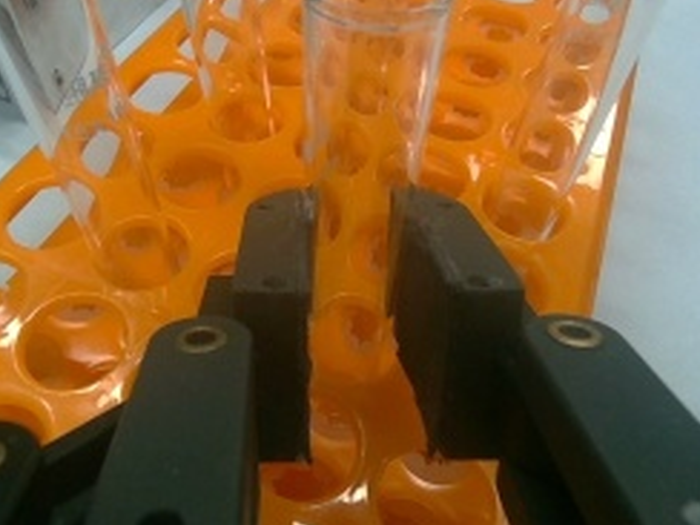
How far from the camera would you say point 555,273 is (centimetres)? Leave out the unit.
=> 12.8
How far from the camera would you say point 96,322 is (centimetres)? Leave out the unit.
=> 11.3
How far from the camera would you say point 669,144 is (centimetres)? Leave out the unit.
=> 23.1
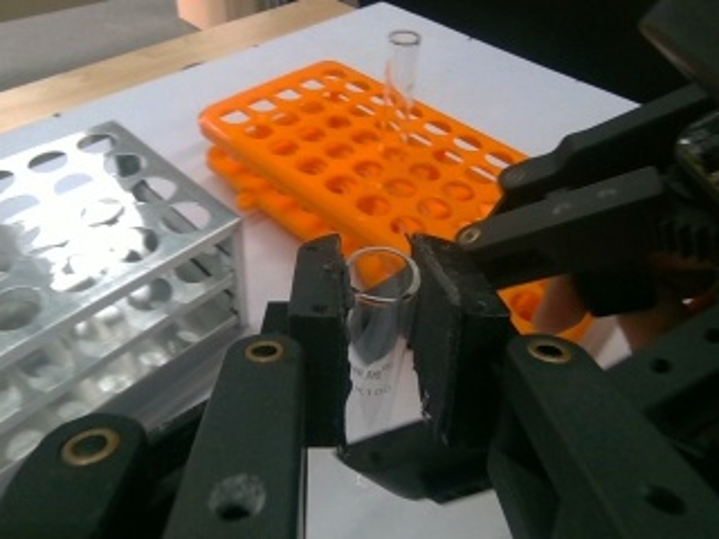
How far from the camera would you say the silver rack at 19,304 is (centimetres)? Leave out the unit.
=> 15.8
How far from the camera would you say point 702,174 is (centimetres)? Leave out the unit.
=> 10.4
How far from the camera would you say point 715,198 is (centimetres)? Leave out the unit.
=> 10.3
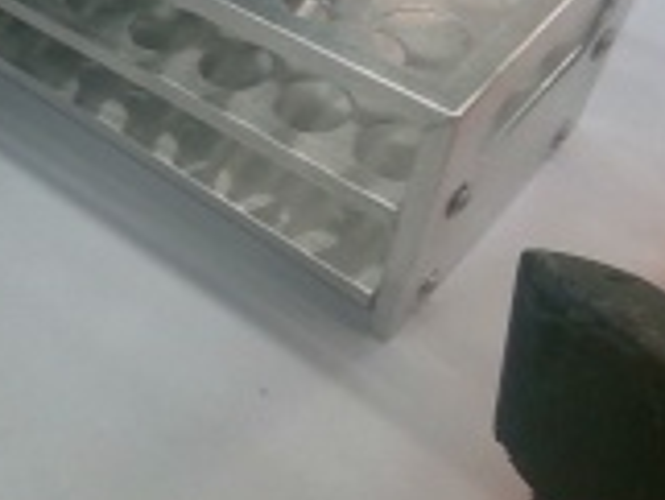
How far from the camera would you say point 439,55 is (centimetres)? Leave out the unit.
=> 18.5
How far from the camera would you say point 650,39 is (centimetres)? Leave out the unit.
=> 31.6
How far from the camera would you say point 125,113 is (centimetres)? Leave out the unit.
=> 24.7
